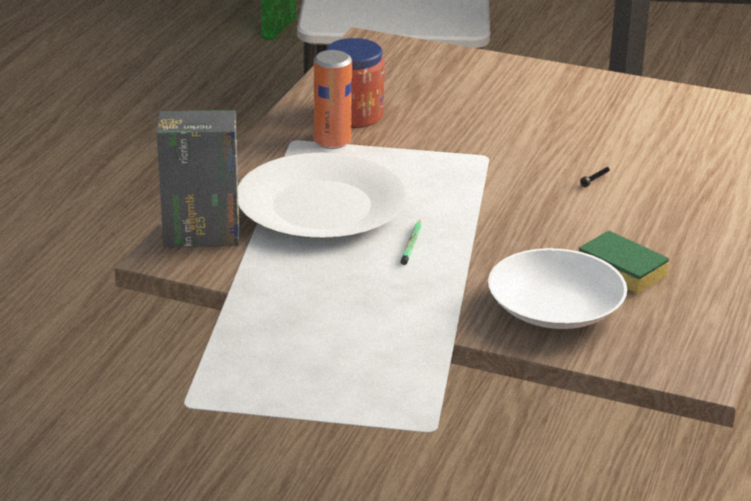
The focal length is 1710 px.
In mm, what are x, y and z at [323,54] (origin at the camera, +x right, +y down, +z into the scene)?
(-73, -276, 2407)

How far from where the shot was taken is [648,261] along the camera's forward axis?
2.150 m

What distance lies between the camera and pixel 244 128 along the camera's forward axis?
4.461 m

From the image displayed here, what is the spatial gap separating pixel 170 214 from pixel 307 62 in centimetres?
177.0

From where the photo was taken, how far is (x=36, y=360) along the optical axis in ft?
11.662

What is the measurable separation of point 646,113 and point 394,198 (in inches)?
19.01

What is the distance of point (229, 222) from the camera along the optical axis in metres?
2.200

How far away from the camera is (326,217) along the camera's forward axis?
2.277 metres

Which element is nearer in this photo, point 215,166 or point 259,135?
point 215,166

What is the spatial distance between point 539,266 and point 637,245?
134 mm

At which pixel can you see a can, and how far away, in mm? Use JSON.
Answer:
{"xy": [332, 99], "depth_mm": 2405}

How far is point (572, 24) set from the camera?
16.614ft

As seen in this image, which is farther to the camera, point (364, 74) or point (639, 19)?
point (639, 19)

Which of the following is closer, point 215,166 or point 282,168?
point 215,166

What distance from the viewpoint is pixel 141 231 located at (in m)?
4.008

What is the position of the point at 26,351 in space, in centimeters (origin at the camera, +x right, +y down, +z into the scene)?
(-73.1, 21.2, 358.1)

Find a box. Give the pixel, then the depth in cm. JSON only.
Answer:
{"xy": [198, 178], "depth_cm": 216.4}

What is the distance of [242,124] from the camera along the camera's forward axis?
4.484 m

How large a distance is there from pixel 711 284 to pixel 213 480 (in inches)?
53.32
